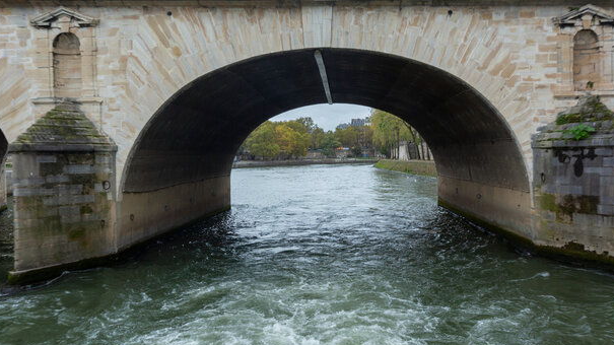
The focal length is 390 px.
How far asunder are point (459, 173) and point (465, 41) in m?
8.16

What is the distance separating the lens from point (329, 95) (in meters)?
16.8

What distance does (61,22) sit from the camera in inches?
383

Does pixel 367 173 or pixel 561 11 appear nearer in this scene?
pixel 561 11

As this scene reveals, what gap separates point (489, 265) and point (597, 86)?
17.4ft

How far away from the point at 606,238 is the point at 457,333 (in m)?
5.11

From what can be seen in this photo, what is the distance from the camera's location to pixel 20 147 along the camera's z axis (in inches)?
334

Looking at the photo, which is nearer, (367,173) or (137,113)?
(137,113)

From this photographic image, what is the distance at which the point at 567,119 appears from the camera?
977 centimetres

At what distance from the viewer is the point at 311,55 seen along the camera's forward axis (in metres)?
10.8

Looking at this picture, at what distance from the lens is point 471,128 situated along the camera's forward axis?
1282 centimetres

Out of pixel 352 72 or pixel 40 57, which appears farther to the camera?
pixel 352 72

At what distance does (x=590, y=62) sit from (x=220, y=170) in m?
15.3

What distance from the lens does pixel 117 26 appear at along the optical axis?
984 cm

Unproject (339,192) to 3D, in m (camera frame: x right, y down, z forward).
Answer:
(2.42, 1.48, 29.16)

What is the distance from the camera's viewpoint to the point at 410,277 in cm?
929

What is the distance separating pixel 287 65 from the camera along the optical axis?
11536 mm

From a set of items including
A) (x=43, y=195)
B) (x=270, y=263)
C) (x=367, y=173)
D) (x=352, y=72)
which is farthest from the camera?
(x=367, y=173)

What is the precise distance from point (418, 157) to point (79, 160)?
51476mm

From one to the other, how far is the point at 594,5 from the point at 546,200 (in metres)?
5.03

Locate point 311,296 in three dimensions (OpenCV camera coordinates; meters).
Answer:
(0.08, 2.60, 8.17)

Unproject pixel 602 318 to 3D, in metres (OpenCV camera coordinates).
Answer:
(5.20, 2.56, 6.92)

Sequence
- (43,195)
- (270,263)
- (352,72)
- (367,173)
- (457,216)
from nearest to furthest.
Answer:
(43,195)
(270,263)
(352,72)
(457,216)
(367,173)
